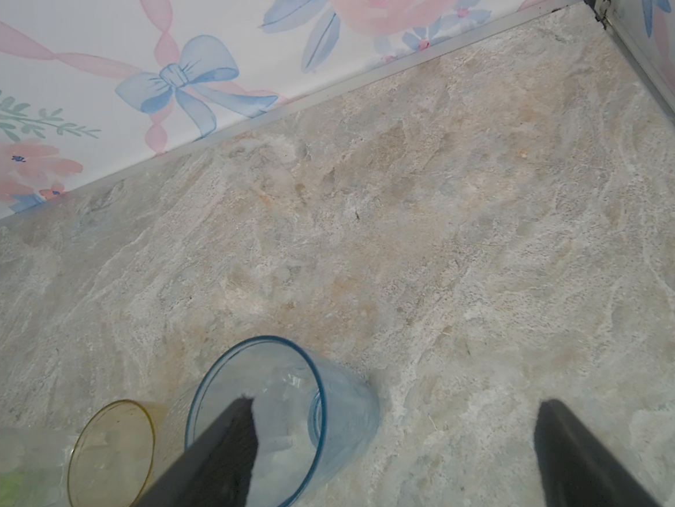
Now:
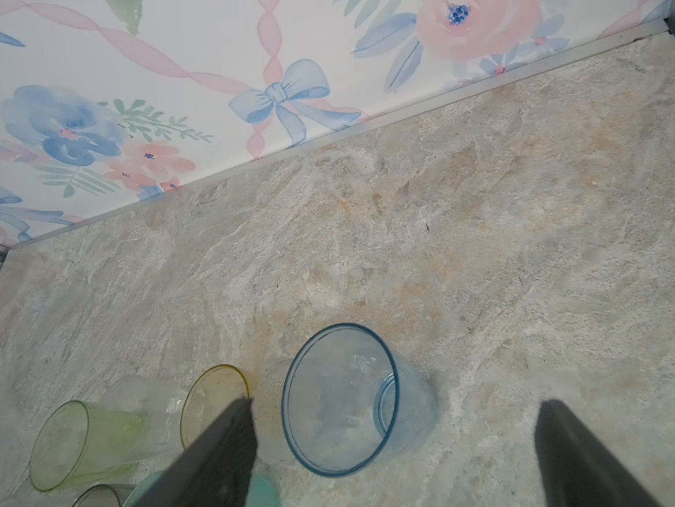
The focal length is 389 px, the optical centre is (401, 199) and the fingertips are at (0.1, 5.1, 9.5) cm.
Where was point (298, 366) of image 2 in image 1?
[205, 394]
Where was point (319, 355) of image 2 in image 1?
[237, 374]
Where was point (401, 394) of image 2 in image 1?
[329, 410]
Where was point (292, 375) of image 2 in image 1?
[197, 406]
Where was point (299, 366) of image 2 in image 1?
[206, 393]
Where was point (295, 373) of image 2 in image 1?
[201, 404]
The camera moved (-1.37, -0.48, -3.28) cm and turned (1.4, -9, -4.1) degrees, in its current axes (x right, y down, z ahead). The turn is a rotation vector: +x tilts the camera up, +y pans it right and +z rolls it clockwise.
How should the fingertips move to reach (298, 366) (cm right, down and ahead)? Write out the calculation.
In image 1: (205, 394)
Lens distortion: small
Corrected for the turn = (205, 394) rotated by (-1.4, 9, 4.1) degrees = (262, 381)
Shift in x = 262 - 298 = -36 px
Pixels from centre = 262 - 401 = -139 px
Depth = (focal length · move right - pixels from centre · move ahead) / shift = (389 · (-1.37) - (-139) · (-3.28)) / (-36) = (-532.93 - 455.92) / (-36) = -988.85 / (-36) = 27.5 cm
Right of the camera ≈ -7.3 cm
Down from the camera ≈ 11.0 cm
Offset = (right, down, depth) - fingertips = (-7.3, 11.0, 27.5) - (0.1, 5.1, 9.5) = (-7.4, 5.9, 18.0) cm
Between the fingers? no
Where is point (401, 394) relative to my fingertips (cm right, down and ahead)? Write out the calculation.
In image 1: (329, 410)
Lens distortion: small
Corrected for the turn = (329, 410) rotated by (-1.4, 9, 4.1) degrees = (375, 415)
Shift in x = 375 - 401 = -26 px
Pixels from centre = 375 - 401 = -26 px
Depth = (focal length · move right - pixels from centre · move ahead) / shift = (389 · (-1.37) - (-26) · (-3.28)) / (-26) = (-532.93 - 85.28) / (-26) = -618.21 / (-26) = 23.8 cm
Right of the camera ≈ 0.0 cm
Down from the camera ≈ 11.2 cm
Offset = (right, down, depth) - fingertips = (0.0, 11.2, 23.8) - (0.1, 5.1, 9.5) = (-0.1, 6.1, 14.3) cm
Between the fingers? no
